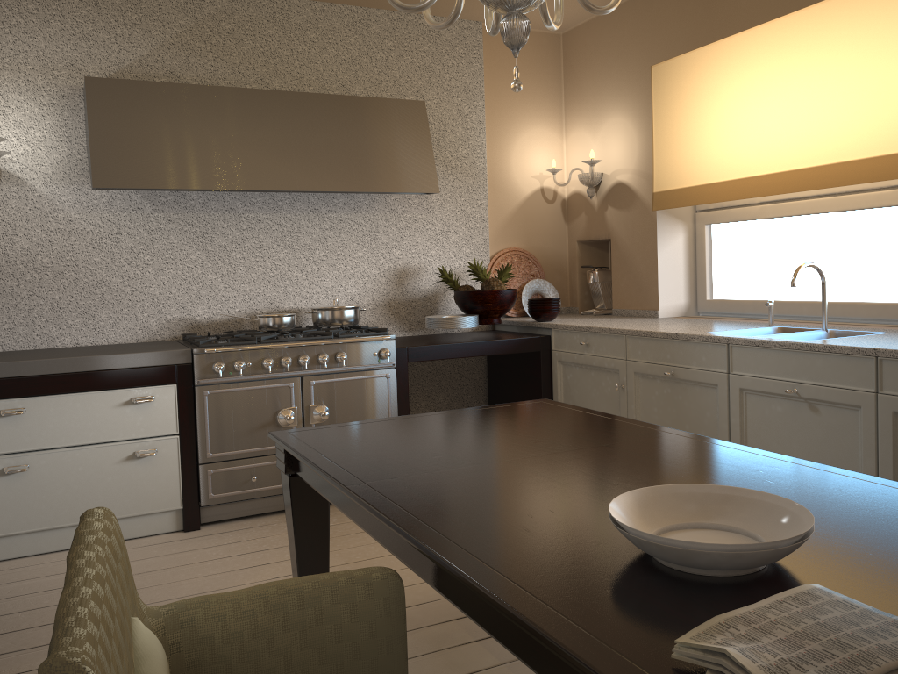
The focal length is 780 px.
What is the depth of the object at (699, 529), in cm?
113.1
